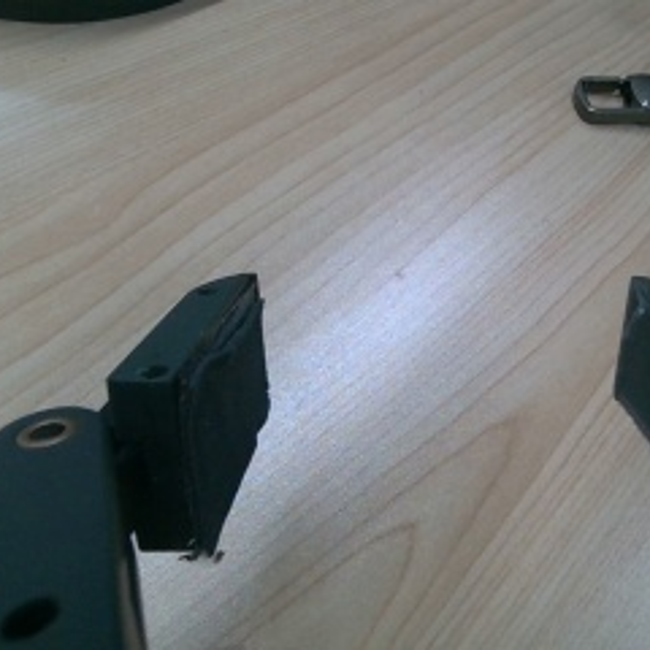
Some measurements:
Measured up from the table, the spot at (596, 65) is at 0.0cm.
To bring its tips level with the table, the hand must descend 5.5cm.
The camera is 14.4cm above the table.
